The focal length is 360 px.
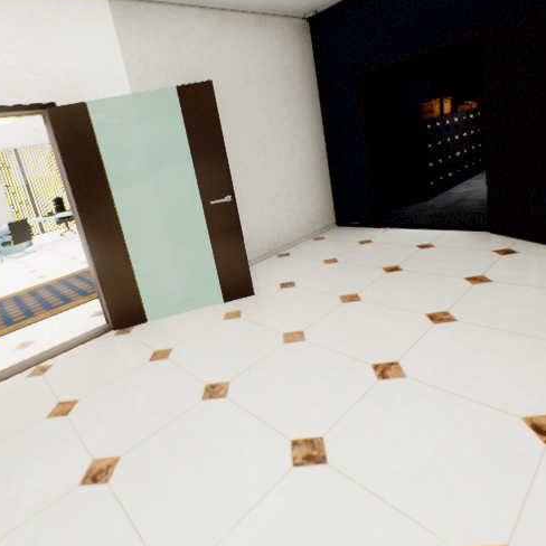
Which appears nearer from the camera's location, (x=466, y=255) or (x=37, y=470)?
(x=37, y=470)

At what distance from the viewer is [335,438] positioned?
1.86 m

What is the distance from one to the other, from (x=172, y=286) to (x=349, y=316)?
1.92 m

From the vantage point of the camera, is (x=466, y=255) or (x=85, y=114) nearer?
(x=85, y=114)

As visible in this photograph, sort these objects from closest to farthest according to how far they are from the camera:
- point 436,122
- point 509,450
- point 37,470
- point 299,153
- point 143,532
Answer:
point 143,532, point 509,450, point 37,470, point 299,153, point 436,122

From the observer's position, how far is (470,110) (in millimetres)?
7282

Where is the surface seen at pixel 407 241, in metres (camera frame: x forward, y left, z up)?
(4.49, -1.61, 0.41)

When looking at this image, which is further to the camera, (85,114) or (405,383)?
(85,114)

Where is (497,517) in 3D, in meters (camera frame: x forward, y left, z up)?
(1.44, -0.78, -0.86)

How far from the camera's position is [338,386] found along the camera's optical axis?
2204 millimetres

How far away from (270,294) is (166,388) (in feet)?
4.91

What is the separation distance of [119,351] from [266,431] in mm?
1651

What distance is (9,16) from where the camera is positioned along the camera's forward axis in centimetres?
246

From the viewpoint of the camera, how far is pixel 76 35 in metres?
2.81

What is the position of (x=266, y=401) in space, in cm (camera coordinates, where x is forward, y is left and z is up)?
(217, 5, -74)

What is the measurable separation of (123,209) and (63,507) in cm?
242

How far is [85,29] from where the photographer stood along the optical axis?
2852mm

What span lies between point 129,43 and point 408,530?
13.2 feet

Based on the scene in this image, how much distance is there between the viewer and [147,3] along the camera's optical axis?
10.5 ft

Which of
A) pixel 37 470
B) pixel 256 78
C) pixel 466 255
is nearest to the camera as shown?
pixel 37 470

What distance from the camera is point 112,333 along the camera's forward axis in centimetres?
335

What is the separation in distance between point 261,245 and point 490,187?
8.69 feet

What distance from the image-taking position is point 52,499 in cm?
173
